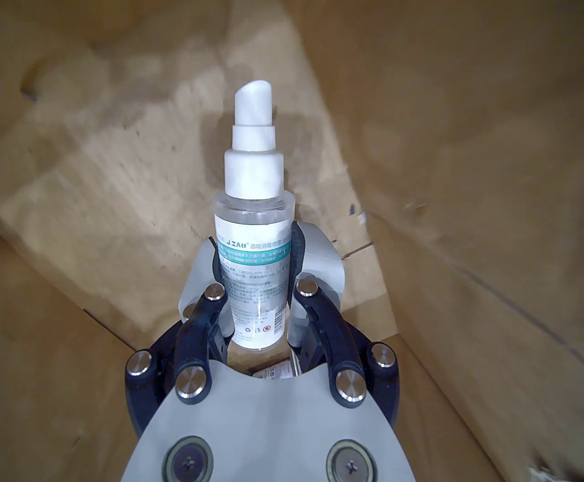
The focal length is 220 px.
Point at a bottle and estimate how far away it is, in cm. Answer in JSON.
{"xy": [254, 211], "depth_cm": 9.1}
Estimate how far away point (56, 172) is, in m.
0.12
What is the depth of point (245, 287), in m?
0.11
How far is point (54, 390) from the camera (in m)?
0.12
